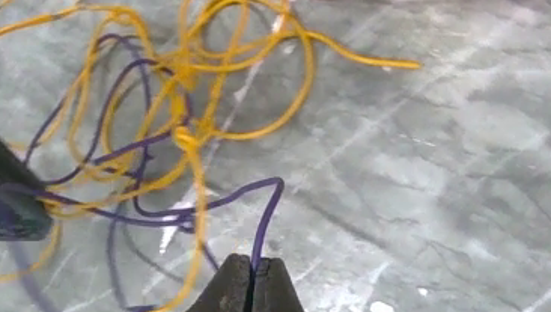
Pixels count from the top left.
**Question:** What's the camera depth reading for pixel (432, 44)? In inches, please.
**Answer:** 8.5 in, roughly.

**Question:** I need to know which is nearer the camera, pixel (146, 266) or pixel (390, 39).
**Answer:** It looks like pixel (390, 39) is nearer.

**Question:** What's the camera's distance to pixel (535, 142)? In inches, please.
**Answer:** Estimated at 8.0 in.

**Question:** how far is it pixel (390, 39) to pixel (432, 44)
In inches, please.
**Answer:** That's roughly 0.6 in.

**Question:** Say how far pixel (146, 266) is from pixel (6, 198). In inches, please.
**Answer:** About 2.9 in.

